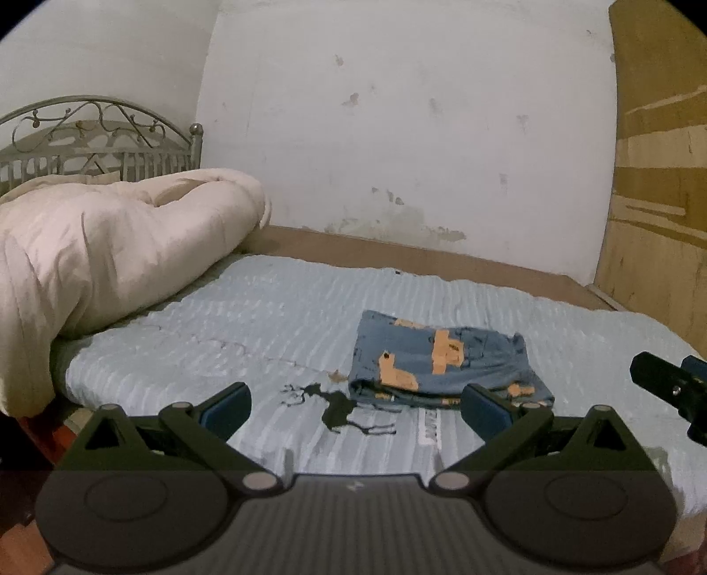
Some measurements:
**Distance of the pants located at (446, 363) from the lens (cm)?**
35.7

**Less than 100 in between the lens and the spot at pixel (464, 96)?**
yes

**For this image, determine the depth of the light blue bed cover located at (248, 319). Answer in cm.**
47.9

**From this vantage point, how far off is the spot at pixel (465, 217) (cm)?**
146.0

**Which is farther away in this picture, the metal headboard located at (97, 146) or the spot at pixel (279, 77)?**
spot at pixel (279, 77)

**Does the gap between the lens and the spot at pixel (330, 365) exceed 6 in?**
yes

